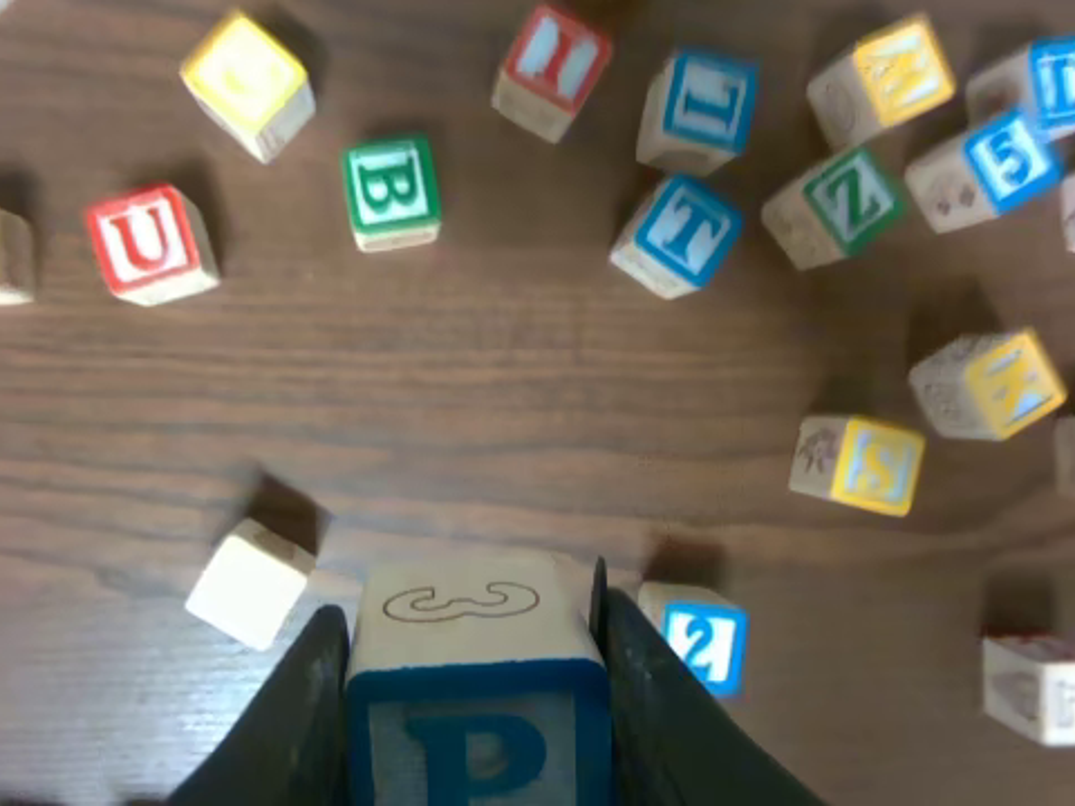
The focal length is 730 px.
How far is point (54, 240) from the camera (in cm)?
26.3
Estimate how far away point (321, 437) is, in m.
0.271
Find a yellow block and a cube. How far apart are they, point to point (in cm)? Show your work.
Yellow block: pixel (899, 57), depth ≈ 25.6 cm
Cube: pixel (242, 75), depth ≈ 23.8 cm
Offset across the image ≈ 22.8 cm
Depth offset = 25.6 - 23.8 = 1.8 cm
Distance = √(offset across the image² + depth offset²) = √(22.8² + 1.8²) = 22.9 cm
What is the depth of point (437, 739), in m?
0.081
